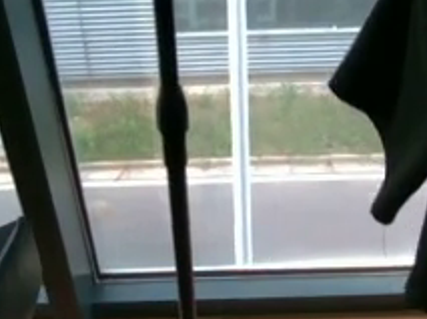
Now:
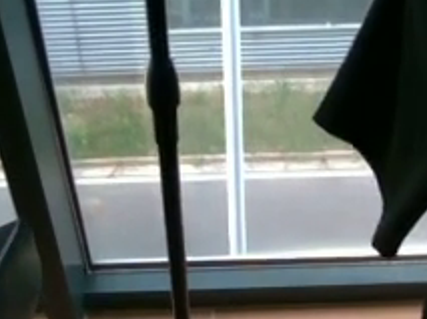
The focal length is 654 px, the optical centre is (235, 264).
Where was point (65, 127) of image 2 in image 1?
[72, 130]
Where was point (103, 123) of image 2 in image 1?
[109, 126]
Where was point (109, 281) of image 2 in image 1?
[117, 291]
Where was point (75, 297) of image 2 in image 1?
[83, 307]
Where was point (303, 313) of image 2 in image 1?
out of view
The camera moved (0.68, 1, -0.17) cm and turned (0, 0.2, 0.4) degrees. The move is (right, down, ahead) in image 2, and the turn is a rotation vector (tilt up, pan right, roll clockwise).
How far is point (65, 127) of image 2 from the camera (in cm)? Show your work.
In image 1: (72, 130)
Lens distortion: small
Corrected for the turn = (72, 130) rotated by (0, -0.2, -0.4) degrees = (69, 131)
Parallax in x = 69 − 65 = 4 px, too small to triangulate
Estimated depth ≈ 94.8 cm
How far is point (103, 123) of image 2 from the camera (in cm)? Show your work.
In image 1: (109, 126)
Lens distortion: small
Corrected for the turn = (109, 126) rotated by (0, -0.2, -0.4) degrees = (106, 127)
Parallax in y = 127 − 123 = 4 px, too small to triangulate
Estimated depth ≈ 95.5 cm
